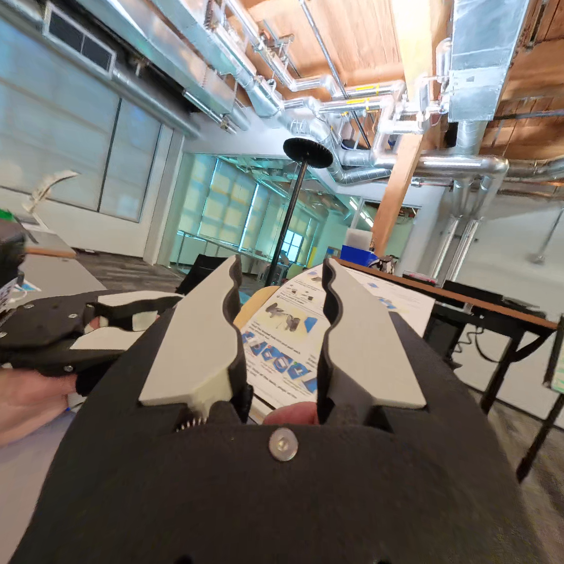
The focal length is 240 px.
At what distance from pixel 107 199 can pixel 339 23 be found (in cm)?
445.9

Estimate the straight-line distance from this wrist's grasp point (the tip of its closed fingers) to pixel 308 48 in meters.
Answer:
3.83

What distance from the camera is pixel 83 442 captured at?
5.3 cm

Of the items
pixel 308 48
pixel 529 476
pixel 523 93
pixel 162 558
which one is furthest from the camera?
pixel 308 48

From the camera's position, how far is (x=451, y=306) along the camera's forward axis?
56.07 inches

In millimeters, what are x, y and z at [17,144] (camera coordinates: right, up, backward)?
(-3814, 1989, -3412)

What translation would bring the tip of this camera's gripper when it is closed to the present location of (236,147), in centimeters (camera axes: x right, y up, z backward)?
(-75.7, 224.0, -381.7)

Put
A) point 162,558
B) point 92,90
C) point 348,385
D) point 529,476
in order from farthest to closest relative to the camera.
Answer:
point 92,90, point 529,476, point 348,385, point 162,558

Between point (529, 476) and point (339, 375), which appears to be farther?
point (529, 476)

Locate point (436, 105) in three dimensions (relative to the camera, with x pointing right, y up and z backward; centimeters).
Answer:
(138.0, 157.9, -211.5)

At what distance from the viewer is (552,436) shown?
9.205ft

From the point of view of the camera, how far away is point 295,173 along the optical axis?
16.102 ft

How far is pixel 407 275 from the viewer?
1.42m

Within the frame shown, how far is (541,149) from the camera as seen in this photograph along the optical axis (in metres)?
2.82

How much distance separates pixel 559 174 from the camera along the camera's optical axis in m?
2.34

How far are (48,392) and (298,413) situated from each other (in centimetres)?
23.8

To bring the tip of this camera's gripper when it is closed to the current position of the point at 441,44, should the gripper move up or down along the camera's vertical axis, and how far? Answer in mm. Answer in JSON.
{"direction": "up", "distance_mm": 1681}

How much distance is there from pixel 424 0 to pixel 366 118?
196.2 centimetres

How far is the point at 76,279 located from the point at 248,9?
9.338ft

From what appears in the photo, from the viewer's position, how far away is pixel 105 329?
0.678ft

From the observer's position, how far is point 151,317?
27.6 centimetres

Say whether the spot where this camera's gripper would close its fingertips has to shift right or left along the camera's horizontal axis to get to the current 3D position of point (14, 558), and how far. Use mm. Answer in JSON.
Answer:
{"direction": "left", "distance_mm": 44}

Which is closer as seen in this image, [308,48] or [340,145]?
[308,48]

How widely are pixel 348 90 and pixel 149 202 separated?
420.2 cm

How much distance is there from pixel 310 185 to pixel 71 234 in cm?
446.0

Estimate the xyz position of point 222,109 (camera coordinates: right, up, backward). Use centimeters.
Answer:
(-84.6, 245.0, -336.5)

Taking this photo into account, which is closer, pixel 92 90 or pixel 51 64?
pixel 51 64
